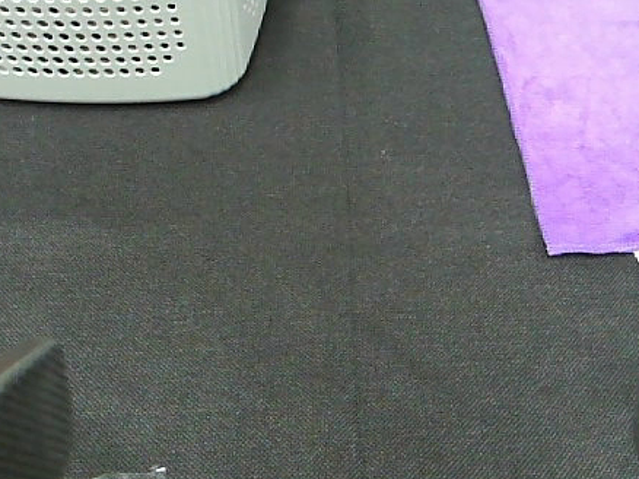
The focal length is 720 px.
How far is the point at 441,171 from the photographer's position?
0.403 metres

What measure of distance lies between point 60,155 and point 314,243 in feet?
0.512

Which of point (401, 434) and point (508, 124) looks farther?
point (508, 124)

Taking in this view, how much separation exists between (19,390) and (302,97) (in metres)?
0.355

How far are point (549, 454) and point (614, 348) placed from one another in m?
0.064

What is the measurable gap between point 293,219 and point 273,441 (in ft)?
0.393

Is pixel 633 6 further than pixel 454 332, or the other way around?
pixel 633 6

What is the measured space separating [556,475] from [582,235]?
13.0 centimetres

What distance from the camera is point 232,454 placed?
1.016 feet

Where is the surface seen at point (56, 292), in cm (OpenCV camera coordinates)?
(-12.7, 2.5, 35.9)

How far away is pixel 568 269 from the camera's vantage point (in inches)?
14.23

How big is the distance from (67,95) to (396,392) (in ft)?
0.859

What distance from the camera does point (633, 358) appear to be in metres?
0.333

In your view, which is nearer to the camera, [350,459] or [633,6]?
[350,459]

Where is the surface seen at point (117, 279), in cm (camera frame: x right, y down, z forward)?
(-9.9, 1.9, 36.3)

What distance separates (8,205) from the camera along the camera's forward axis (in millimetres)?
392

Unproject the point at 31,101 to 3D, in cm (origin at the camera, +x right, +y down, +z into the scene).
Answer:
(-17.2, -8.3, 44.0)

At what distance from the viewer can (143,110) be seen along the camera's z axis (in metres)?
0.436

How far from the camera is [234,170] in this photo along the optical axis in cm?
40.6

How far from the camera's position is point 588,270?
36.1 centimetres

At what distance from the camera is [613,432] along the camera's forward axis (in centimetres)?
31.1
